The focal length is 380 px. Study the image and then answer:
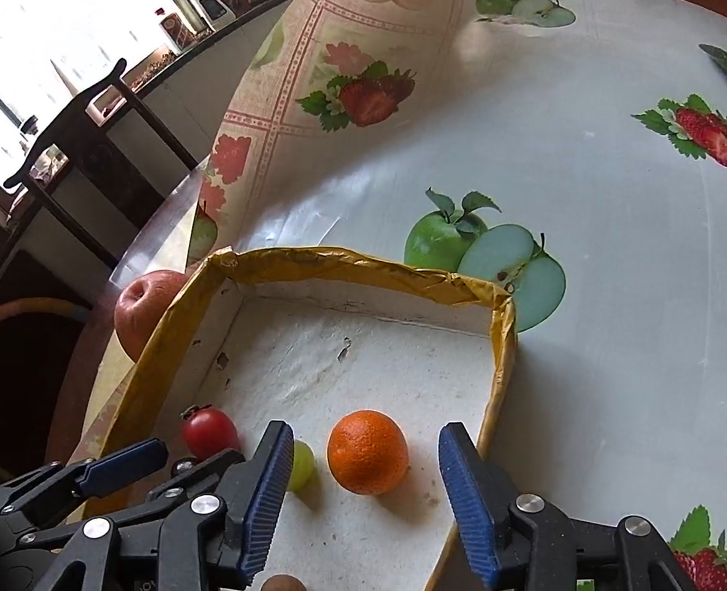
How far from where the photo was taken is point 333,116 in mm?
284

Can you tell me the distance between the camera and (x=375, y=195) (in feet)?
0.80

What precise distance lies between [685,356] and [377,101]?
0.27 m

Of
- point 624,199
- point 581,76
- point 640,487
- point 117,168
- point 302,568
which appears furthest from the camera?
point 117,168

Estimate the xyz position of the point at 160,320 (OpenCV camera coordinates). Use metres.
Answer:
(-0.126, 0.013, 0.213)

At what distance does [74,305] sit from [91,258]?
6.59 inches

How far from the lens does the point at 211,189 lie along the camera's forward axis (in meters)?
0.28

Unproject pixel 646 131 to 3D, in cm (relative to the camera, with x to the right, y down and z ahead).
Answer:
(17.4, -10.7, 17.4)

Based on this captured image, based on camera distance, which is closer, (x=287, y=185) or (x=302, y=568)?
(x=302, y=568)

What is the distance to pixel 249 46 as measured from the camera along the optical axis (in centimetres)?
97.4

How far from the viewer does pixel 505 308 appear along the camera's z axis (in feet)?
0.48

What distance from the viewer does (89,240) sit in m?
0.86

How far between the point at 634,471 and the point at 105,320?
549 mm

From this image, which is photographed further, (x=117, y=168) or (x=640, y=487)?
(x=117, y=168)

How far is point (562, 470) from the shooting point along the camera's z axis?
0.440 ft

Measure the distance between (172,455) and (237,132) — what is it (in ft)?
0.79

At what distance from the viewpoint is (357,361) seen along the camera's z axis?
0.656 feet

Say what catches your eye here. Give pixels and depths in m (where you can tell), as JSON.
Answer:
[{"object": "big red apple", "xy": [142, 308], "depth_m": 0.212}, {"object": "dark wooden chair", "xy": [89, 152], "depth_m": 0.784}, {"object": "red tomato", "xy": [211, 430], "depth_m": 0.183}, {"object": "green grape", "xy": [301, 464]}]
